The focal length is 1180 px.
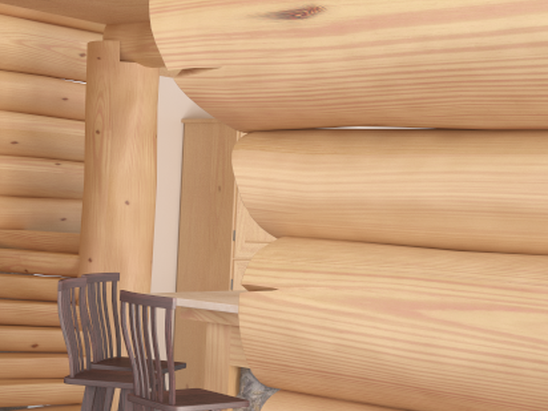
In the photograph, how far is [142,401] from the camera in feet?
16.9

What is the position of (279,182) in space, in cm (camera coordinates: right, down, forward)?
(2, -7, 349)

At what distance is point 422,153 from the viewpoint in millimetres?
3222

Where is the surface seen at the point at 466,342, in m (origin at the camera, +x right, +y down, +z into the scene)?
(0.48, 0.34, 2.94)

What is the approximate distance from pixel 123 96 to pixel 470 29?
6062 millimetres

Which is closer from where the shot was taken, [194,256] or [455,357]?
[455,357]

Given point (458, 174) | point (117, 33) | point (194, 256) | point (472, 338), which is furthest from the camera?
point (194, 256)

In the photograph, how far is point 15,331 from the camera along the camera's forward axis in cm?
854

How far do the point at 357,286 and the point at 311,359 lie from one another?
26 centimetres

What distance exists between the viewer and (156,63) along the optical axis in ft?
28.4

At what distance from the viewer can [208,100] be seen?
3.58m

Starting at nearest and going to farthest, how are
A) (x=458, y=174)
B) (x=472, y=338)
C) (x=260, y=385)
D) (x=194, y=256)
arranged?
1. (x=472, y=338)
2. (x=458, y=174)
3. (x=260, y=385)
4. (x=194, y=256)

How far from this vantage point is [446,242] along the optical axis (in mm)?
3195

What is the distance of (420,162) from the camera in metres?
3.21

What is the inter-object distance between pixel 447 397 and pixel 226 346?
2788 mm

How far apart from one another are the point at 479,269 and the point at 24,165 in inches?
285

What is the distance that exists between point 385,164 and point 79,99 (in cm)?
720

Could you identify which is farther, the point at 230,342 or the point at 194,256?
the point at 194,256

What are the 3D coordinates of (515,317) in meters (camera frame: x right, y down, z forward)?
(0.59, 0.27, 2.87)

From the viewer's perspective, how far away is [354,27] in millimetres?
3162

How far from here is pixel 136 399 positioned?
5.18 meters

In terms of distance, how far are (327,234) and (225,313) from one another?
2.30 metres

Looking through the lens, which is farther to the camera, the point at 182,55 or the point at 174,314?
the point at 174,314
